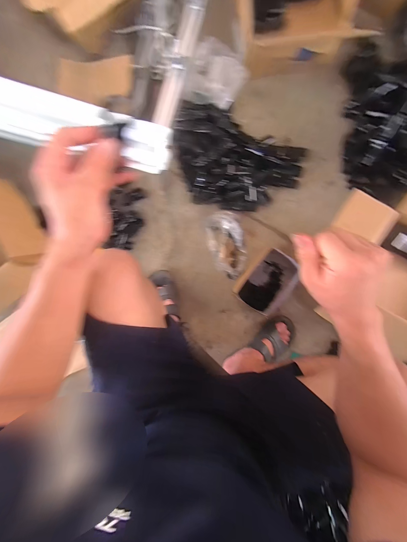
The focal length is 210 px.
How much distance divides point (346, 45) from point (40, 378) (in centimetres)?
123.4

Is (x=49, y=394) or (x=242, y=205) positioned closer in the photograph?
(x=49, y=394)

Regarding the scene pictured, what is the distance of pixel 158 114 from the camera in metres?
0.63

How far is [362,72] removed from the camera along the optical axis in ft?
2.40

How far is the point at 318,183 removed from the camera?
0.75 meters

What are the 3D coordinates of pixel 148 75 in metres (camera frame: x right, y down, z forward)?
(-0.197, -0.704, 0.764)

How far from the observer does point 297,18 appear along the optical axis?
67.7cm

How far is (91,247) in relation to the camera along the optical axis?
0.30m

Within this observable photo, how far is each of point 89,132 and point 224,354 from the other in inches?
28.40

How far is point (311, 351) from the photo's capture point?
2.256 feet

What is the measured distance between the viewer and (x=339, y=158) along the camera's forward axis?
75.6 cm

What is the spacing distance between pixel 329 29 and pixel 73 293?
104.1cm

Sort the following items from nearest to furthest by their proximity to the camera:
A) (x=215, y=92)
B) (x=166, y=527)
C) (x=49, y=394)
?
(x=166, y=527) < (x=49, y=394) < (x=215, y=92)

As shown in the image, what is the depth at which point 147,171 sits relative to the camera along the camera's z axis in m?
0.57

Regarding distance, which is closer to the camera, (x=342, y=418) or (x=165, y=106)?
(x=342, y=418)

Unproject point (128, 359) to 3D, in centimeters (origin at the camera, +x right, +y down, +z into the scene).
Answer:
(-14.0, 16.6, 39.6)

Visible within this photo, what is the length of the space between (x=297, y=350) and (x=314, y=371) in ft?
0.93

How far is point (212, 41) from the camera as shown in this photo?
2.260ft

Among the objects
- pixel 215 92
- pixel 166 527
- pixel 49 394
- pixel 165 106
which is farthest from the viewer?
pixel 215 92

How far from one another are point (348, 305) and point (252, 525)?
25.8 cm

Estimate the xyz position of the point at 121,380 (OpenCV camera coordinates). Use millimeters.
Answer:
(-147, 198, 384)

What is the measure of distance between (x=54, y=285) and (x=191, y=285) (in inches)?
19.80
